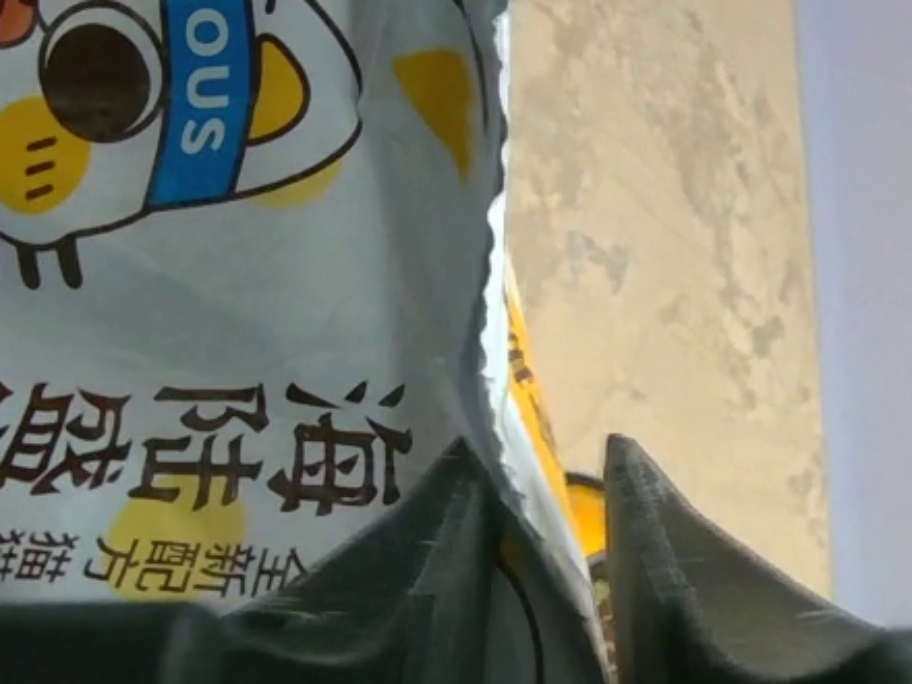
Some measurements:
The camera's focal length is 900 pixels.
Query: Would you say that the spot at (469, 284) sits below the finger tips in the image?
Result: No.
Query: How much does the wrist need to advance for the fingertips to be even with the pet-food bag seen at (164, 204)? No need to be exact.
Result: Still 4cm.
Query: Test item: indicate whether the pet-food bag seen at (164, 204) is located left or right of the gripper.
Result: Left, as far as I can tell.
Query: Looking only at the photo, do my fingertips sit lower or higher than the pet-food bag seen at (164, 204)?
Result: The fingertips are lower in the photo.
